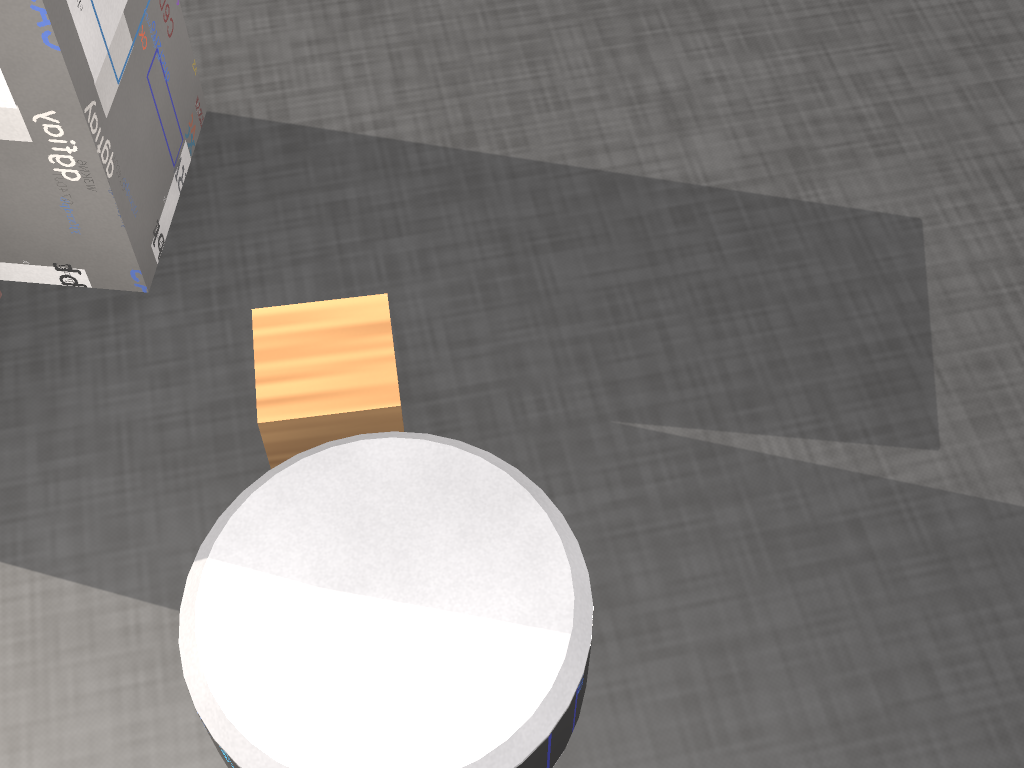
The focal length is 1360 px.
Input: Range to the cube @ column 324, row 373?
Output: Somewhere near 12.3 inches.
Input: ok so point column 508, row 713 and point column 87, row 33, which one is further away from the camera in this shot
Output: Point column 87, row 33 sits farther back.
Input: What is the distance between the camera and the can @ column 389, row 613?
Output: 10.9 inches or so.
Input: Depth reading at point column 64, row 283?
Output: About 14.4 inches from the camera.
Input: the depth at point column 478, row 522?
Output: 11.3 inches or so.
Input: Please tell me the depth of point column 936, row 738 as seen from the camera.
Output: Estimated at 11.7 inches.
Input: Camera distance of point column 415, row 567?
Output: Its depth is about 11.1 inches.
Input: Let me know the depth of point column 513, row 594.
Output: The depth is 10.9 inches.
